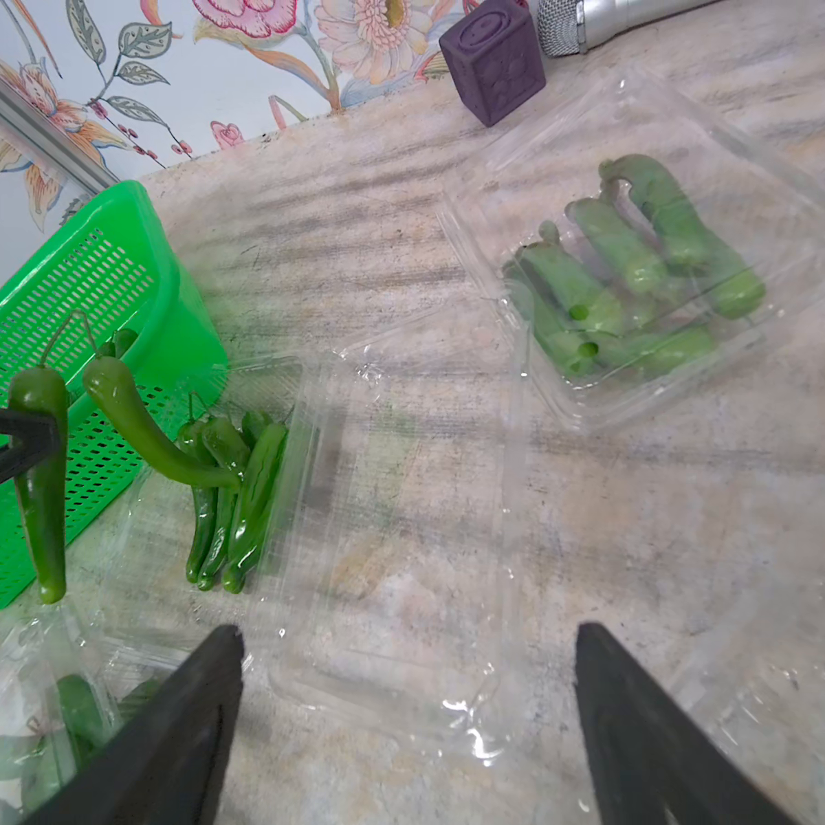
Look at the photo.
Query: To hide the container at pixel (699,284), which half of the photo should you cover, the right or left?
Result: right
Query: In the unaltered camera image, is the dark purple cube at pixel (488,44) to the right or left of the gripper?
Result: right
